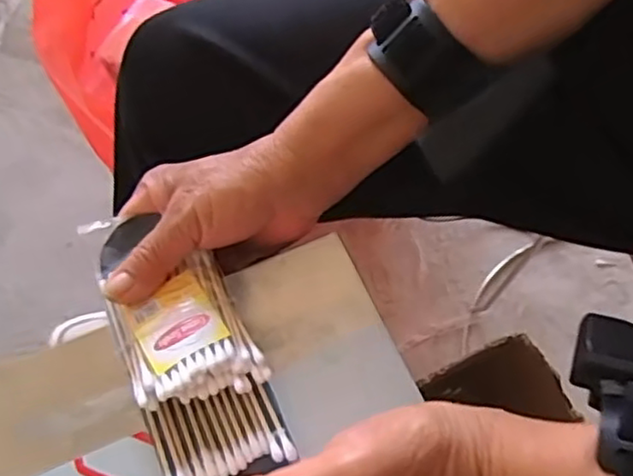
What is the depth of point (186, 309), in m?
0.32
